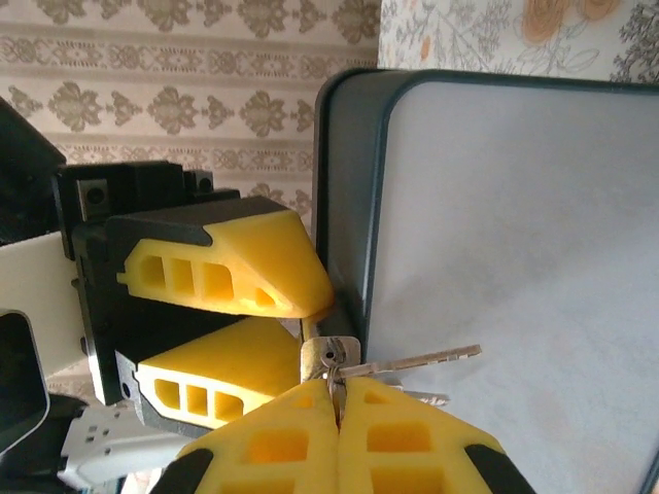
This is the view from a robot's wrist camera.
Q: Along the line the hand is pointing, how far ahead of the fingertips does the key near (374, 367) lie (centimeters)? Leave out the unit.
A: 1.3
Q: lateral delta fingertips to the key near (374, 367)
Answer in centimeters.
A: 1.0 to the right
